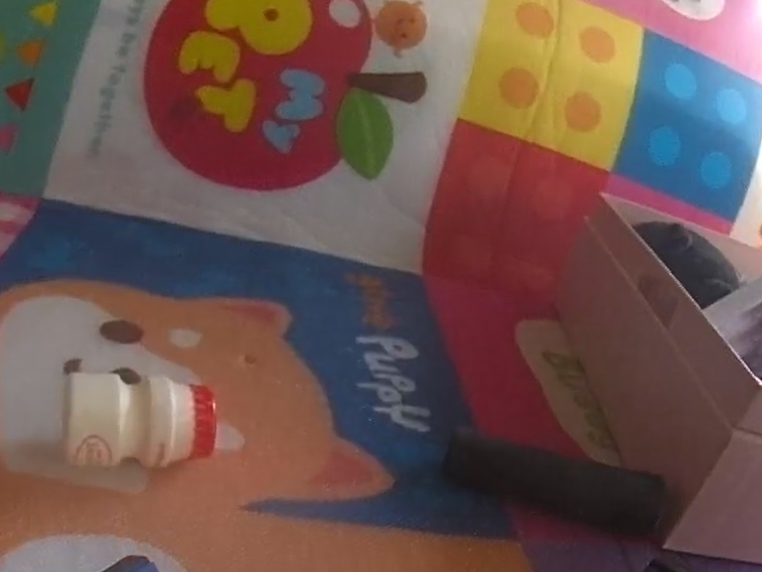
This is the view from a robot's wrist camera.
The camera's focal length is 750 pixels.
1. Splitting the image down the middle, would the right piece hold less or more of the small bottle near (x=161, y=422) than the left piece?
less
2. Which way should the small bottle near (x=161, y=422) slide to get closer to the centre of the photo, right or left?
right
